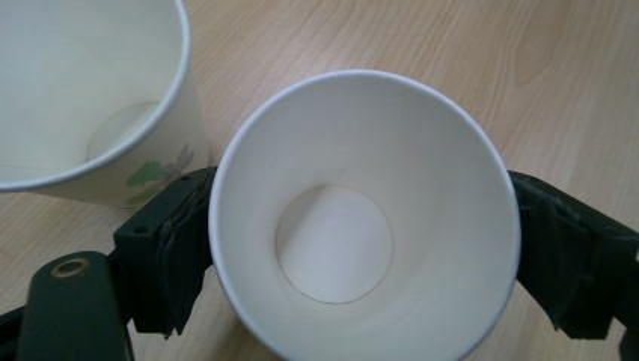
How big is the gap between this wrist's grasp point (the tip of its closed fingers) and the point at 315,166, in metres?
0.021

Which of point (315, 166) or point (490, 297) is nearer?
point (490, 297)

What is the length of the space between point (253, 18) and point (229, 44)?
0.022 m

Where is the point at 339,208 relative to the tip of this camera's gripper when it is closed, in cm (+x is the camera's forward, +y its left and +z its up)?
(3.7, 0.0, -0.5)

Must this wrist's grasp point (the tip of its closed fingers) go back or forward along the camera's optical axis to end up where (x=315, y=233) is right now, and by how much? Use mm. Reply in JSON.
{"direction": "forward", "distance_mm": 31}

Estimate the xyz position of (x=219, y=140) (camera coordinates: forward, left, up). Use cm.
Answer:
(16.0, 4.9, 2.0)

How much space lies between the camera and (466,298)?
7.9 centimetres

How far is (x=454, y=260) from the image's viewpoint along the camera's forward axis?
0.297 ft

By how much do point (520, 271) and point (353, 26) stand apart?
0.159 metres

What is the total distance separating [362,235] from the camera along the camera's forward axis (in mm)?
146

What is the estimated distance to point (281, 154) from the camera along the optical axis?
0.099 metres

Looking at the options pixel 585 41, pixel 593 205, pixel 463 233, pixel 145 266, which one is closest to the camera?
pixel 145 266

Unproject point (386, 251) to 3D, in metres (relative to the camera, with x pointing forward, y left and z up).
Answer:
(0.143, -0.029, -0.031)

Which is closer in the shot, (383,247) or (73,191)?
(73,191)

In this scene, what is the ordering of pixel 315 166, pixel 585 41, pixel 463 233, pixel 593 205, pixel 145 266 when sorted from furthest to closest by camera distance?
pixel 585 41 → pixel 593 205 → pixel 315 166 → pixel 463 233 → pixel 145 266

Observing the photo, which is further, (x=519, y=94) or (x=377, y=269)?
(x=519, y=94)

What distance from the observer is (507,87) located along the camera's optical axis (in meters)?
0.192

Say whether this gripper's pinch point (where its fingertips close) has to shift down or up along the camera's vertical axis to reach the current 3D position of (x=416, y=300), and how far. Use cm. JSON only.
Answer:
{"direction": "down", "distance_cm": 2.7}

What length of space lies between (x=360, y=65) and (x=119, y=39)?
11.7 cm

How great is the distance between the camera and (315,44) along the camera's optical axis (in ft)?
0.602

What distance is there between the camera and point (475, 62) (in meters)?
0.195

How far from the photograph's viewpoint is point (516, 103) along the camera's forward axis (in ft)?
0.623

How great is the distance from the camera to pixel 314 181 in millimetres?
142

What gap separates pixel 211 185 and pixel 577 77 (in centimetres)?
23.1

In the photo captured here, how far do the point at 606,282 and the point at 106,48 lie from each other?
0.527 ft

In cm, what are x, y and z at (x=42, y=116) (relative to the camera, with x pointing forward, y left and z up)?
(11.8, 10.1, 2.3)

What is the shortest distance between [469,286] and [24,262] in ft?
0.552
